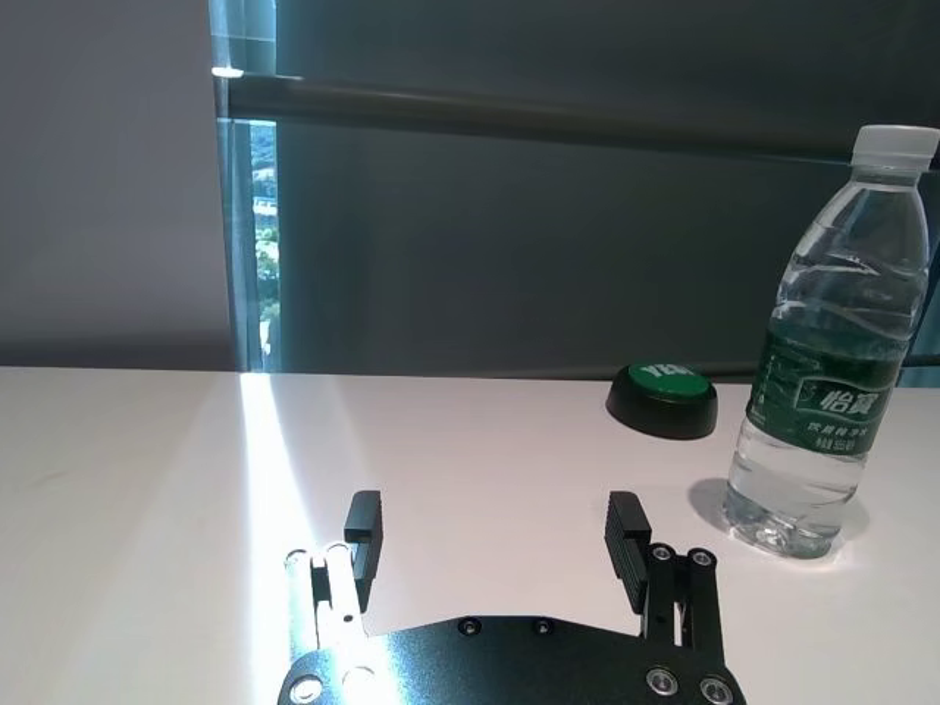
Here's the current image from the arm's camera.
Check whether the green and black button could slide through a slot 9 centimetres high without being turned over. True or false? true
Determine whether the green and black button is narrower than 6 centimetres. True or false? false
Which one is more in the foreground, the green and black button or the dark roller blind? the green and black button
